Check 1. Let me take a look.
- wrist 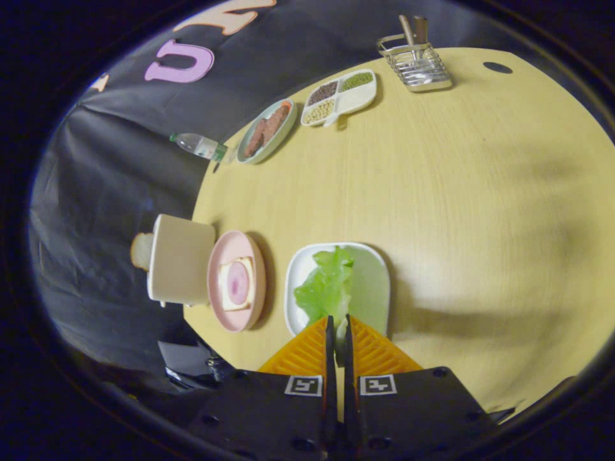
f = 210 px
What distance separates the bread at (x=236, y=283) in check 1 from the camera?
14.0 inches
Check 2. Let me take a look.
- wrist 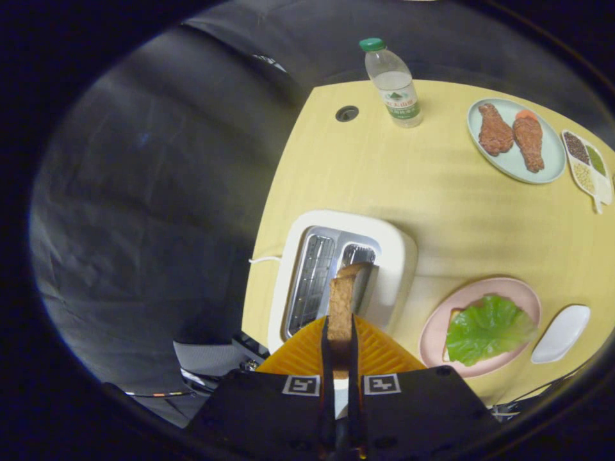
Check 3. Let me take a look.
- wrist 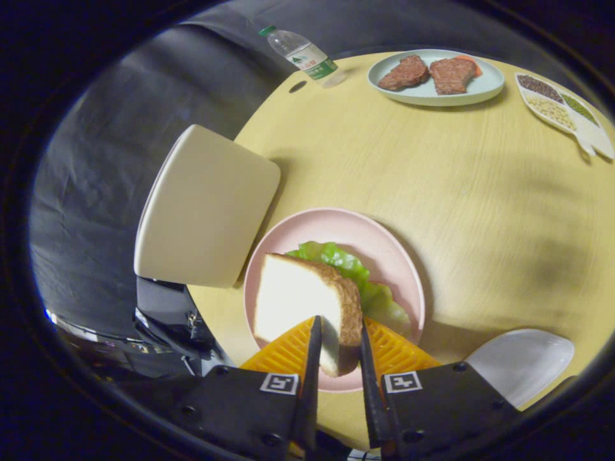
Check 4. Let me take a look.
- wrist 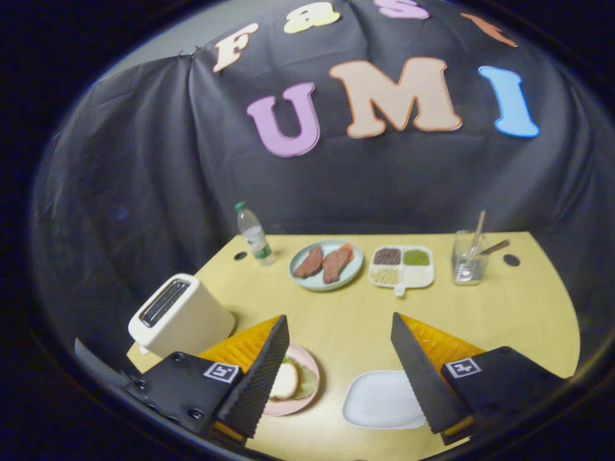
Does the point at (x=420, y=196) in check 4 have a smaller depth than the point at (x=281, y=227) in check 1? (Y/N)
N
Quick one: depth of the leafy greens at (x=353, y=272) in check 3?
6.8 inches
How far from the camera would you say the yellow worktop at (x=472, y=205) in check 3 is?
5.5 inches
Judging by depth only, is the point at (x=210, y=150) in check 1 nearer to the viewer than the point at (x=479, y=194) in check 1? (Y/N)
N
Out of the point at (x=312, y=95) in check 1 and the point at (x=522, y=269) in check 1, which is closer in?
the point at (x=522, y=269) in check 1
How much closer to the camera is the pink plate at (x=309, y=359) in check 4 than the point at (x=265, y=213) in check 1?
3.3 inches
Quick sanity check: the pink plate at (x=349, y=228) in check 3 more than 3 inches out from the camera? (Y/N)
Y
